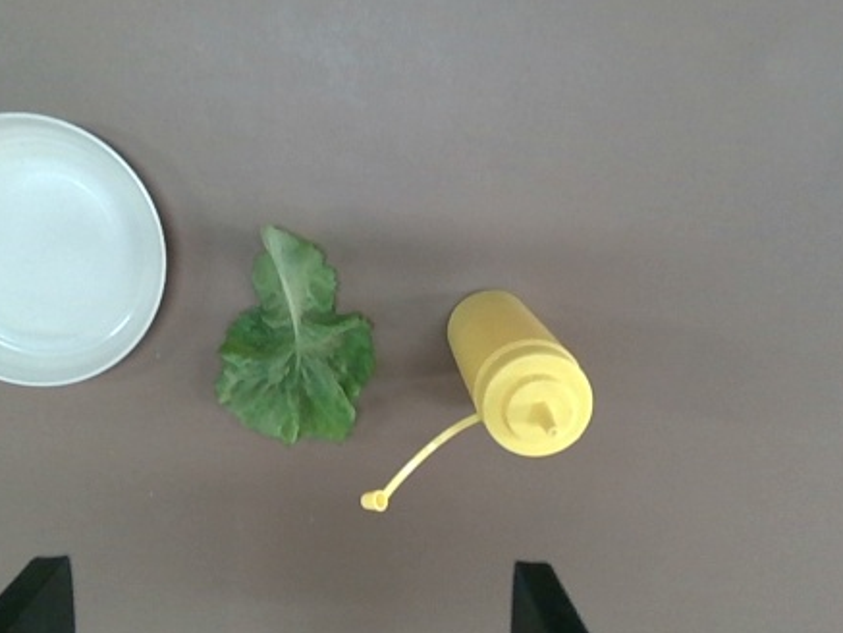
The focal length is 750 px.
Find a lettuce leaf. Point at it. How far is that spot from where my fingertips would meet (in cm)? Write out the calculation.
Where the fingertips would meet: at (300, 580), depth ≈ 16.4 cm
Lettuce leaf: at (296, 357), depth ≈ 56.0 cm
Forward = object depth - fingertip depth = 56.0 - 16.4 = 39.6 cm
Right of the fingertips ≈ -2.9 cm
Down from the fingertips ≈ -2.3 cm
Straight-line distance = sqrt(forward^2 + right^2 + down^2) = sqrt(39.6^2 + (-2.9)^2 + (-2.3)^2) = 39.8 cm
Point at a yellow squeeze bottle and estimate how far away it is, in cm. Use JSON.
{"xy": [531, 392], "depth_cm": 40.3}
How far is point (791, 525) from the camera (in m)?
0.608
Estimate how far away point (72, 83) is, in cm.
53.1
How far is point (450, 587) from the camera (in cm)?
62.3
